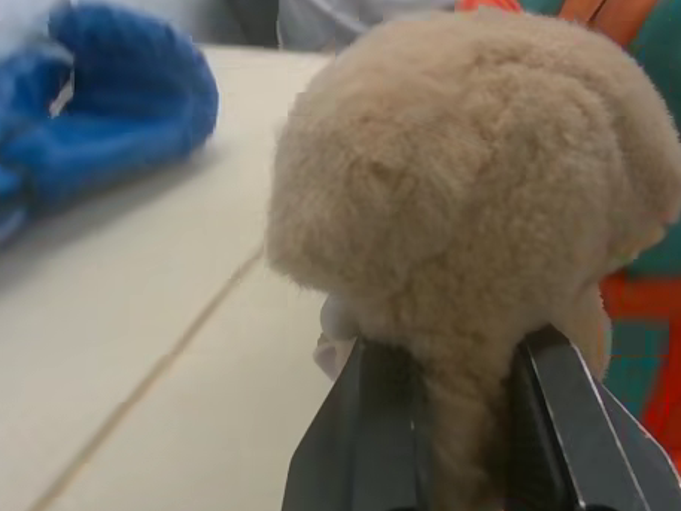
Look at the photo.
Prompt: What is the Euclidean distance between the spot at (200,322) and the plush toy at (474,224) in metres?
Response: 0.26 metres

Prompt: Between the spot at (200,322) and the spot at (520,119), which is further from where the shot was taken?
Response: the spot at (200,322)

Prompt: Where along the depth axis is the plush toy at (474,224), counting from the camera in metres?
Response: 0.07 metres

